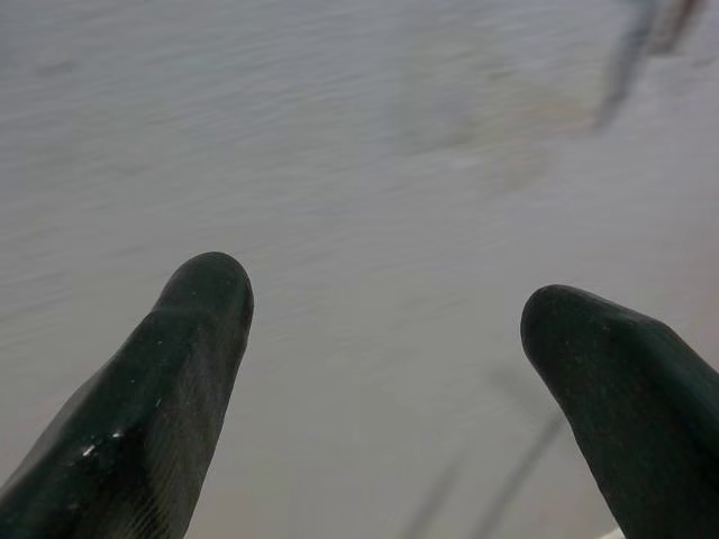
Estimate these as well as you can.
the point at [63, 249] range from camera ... 14.8 centimetres
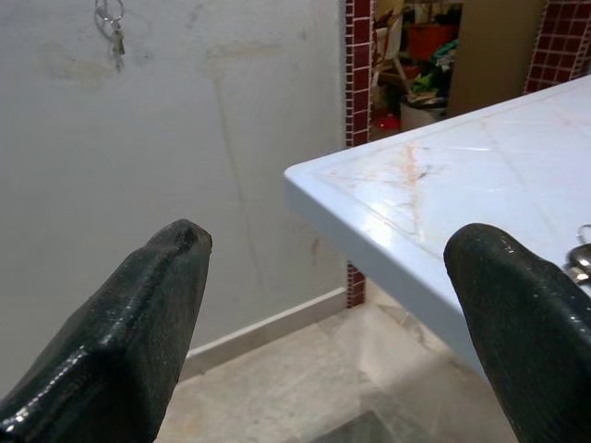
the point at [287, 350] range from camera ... 110.0 centimetres
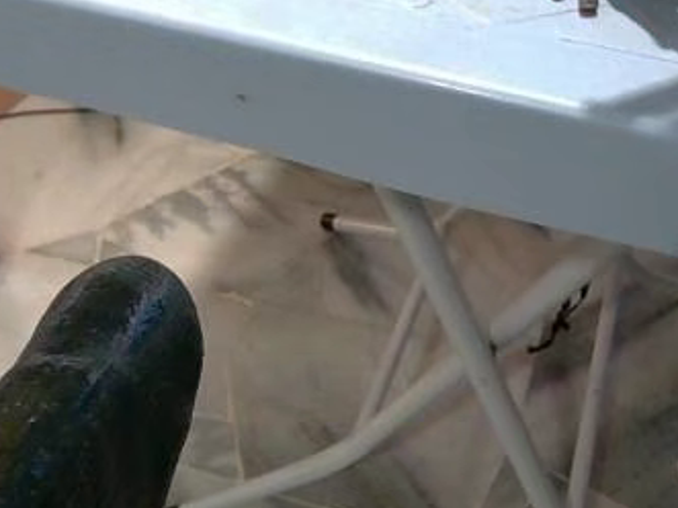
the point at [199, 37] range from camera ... 24.9 centimetres
